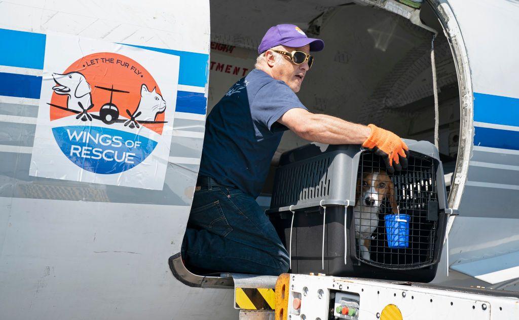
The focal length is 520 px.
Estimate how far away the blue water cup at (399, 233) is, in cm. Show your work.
Edges: (397, 213), (397, 248)
Real size: about 15.7 cm
Size in pixels = 248 - 213 = 35 px
Distance from the camera = focal length * real size / size in pixels = 520 * 15.7 / 35 = 233.3 cm
